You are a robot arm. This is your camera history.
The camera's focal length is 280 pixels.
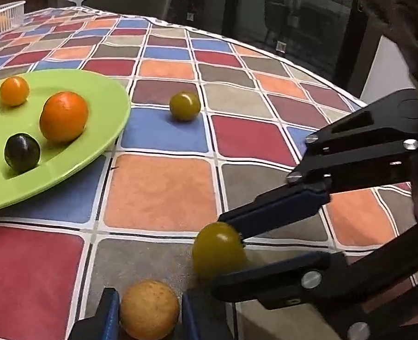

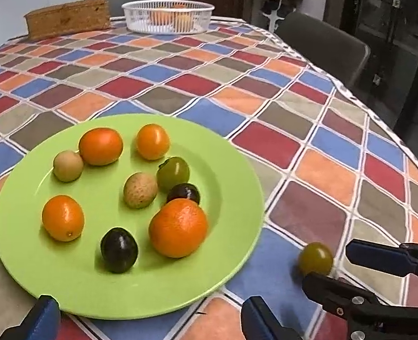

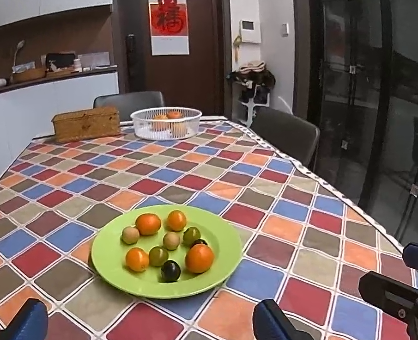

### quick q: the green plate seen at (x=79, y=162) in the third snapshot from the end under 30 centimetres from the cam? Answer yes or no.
Yes.

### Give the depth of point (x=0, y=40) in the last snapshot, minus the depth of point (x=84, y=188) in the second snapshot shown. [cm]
146.2 centimetres.

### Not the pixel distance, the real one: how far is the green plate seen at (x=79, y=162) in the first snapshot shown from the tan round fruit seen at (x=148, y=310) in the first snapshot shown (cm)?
10.4 centimetres.

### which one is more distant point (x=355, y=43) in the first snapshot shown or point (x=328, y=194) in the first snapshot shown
Point (x=355, y=43) in the first snapshot shown.

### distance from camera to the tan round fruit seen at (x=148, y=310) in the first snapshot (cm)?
10.1 centimetres.

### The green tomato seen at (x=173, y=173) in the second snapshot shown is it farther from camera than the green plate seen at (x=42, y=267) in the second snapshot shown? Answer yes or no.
Yes.

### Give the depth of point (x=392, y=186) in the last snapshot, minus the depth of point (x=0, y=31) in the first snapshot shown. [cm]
82.5 centimetres.

